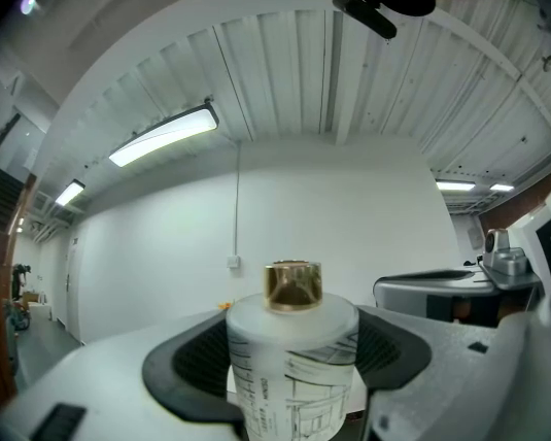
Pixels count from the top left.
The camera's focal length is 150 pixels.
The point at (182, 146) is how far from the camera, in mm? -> 1584 mm
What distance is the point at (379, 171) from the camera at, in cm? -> 125.6 cm
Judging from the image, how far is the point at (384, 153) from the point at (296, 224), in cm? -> 121.9 cm
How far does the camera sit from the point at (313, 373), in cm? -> 5.9 cm
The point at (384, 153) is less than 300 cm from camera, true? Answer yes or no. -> yes
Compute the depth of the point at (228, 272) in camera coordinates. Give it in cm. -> 113.2 cm
